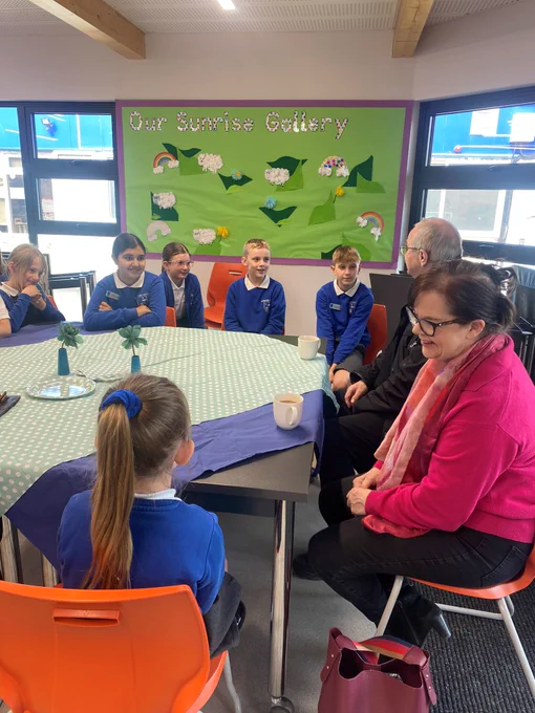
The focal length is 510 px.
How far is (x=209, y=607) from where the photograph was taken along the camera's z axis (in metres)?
0.97

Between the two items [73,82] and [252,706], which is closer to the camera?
[252,706]

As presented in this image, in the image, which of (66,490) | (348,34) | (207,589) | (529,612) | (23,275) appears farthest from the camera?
(348,34)

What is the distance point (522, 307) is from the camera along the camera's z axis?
299 cm

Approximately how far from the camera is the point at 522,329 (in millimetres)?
2924

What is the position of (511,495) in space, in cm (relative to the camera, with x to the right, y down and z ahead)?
(57, 33, 119)

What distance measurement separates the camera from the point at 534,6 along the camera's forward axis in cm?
314

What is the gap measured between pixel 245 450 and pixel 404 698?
0.63 meters

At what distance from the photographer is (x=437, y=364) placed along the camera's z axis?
58.2 inches

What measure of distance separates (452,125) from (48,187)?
3510 mm

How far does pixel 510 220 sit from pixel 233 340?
250cm

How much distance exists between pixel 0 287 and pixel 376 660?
2.23m

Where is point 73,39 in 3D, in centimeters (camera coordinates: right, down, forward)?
(-157, -258, 415)

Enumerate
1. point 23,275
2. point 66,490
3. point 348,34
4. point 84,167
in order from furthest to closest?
point 84,167 → point 348,34 → point 23,275 → point 66,490

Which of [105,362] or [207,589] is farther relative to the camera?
[105,362]

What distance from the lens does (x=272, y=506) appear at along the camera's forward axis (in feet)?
4.32

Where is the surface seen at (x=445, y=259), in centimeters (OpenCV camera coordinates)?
(68, -37, 194)

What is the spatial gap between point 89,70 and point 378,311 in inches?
128

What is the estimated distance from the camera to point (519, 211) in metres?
3.61

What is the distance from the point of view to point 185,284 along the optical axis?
3254 mm

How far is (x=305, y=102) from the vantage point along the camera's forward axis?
3.97 m

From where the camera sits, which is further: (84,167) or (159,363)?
(84,167)

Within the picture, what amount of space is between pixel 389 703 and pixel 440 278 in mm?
978
